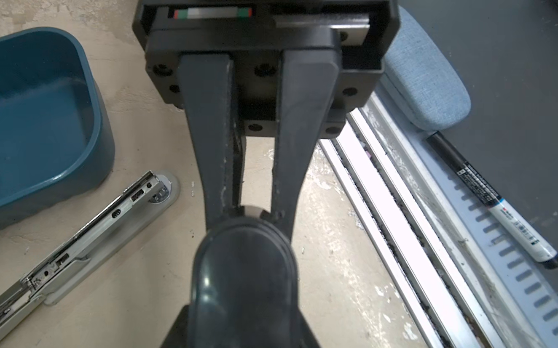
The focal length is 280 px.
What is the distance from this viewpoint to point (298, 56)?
9.6cm

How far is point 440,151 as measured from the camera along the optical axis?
32.1 cm

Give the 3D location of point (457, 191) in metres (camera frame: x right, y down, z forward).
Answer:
(0.179, 0.015, 0.321)

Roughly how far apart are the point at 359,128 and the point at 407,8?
0.183 meters

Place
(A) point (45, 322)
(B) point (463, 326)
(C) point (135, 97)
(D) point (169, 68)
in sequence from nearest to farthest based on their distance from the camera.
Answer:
(D) point (169, 68) → (A) point (45, 322) → (B) point (463, 326) → (C) point (135, 97)

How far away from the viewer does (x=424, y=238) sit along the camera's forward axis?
308 millimetres

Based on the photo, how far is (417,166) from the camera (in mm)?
325

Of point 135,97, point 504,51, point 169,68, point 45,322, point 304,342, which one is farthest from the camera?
point 504,51

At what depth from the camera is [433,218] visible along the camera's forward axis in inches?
12.11

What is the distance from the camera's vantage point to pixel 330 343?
263 millimetres

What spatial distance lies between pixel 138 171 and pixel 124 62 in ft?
0.457

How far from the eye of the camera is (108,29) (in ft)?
1.095

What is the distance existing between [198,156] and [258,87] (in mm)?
41

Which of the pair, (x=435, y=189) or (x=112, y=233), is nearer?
(x=112, y=233)

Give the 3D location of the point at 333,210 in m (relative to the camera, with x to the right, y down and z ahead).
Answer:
(0.052, 0.033, 0.300)

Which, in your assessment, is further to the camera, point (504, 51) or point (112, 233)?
point (504, 51)

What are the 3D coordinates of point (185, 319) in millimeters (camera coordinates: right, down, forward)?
(-28, 40, 83)

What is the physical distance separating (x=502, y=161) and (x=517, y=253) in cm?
8.7

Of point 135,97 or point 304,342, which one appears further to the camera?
point 135,97

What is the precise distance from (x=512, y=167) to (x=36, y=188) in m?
0.453

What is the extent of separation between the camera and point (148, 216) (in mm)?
268

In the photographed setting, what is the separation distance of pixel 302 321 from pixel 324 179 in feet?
0.755

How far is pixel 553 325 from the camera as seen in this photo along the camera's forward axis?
29.3 centimetres
